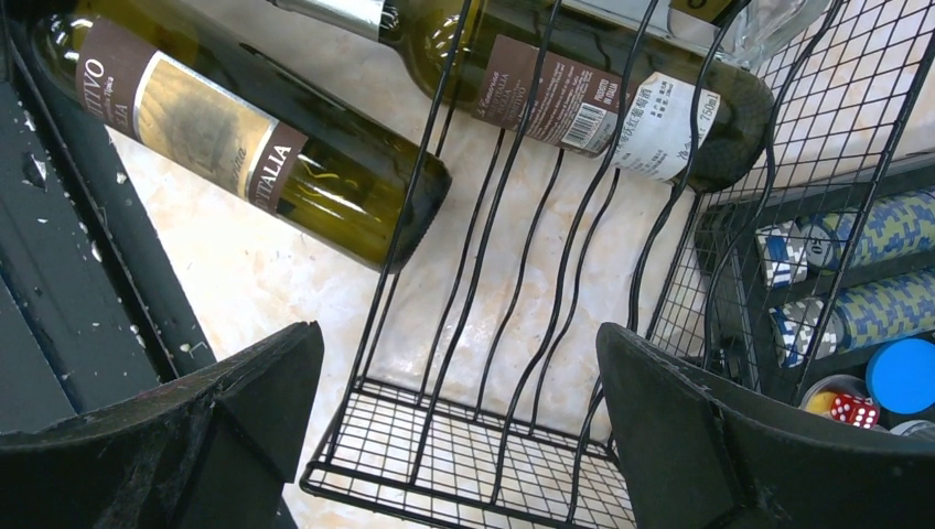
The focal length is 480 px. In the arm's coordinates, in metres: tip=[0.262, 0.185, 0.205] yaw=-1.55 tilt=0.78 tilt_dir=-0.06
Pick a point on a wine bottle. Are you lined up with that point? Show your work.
Wine bottle: pixel (572, 120)
Where the gripper would land if lowered vertically: (440, 272)
Gap right in the image ≈ 0.070 m
Gap up in the image ≈ 0.091 m
Image right, in the arm's axes = (cos(yaw), sin(yaw)) = (cos(-1.55), sin(-1.55)) = (0.021, -1.000)
Image up, in the arm's axes = (-sin(yaw), cos(yaw)) = (1.000, 0.021)
Move = gap right × image right + gap up × image up = 0.070 × (0.021, -1.000) + 0.091 × (1.000, 0.021) = (0.092, -0.068) m
Target = tip + move = (0.262, 0.185) + (0.092, -0.068) = (0.354, 0.117) m
Distance to move = √(0.092² + (-0.068)²) = 0.114 m
Lined up (within 0.02 m)? 0.114 ≥ 0.02, so no
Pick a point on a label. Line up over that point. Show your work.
Label: pixel (144, 93)
Where the gripper would land if lowered vertically: (440, 272)
Gap right in the image ≈ -0.139 m
Gap up in the image ≈ 0.094 m
Image right, in the arm's axes = (cos(yaw), sin(yaw)) = (cos(-1.55), sin(-1.55)) = (0.021, -1.000)
Image up, in the arm's axes = (-sin(yaw), cos(yaw)) = (1.000, 0.021)
Move = gap right × image right + gap up × image up = -0.139 × (0.021, -1.000) + 0.094 × (1.000, 0.021) = (0.091, 0.141) m
Target = tip + move = (0.262, 0.185) + (0.091, 0.141) = (0.353, 0.326) m
Distance to move = √(0.091² + 0.141²) = 0.168 m
Lined up before the move (within 0.02 m)? 0.168 ≥ 0.02, so no
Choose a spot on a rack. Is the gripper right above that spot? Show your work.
Rack: pixel (445, 463)
Where the gripper would land if lowered vertically: (440, 272)
Gap right in the image ≈ 0.004 m
Gap up in the image ≈ -0.146 m
Image right, in the arm's axes = (cos(yaw), sin(yaw)) = (cos(-1.55), sin(-1.55)) = (0.021, -1.000)
Image up, in the arm's axes = (-sin(yaw), cos(yaw)) = (1.000, 0.021)
Move = gap right × image right + gap up × image up = 0.004 × (0.021, -1.000) + (-0.146) × (1.000, 0.021) = (-0.146, -0.007) m
Target = tip + move = (0.262, 0.185) + (-0.146, -0.007) = (0.116, 0.178) m
Distance to move = √((-0.146)² + (-0.007)²) = 0.146 m
Lined up (within 0.02 m)? 0.146 ≥ 0.02, so no
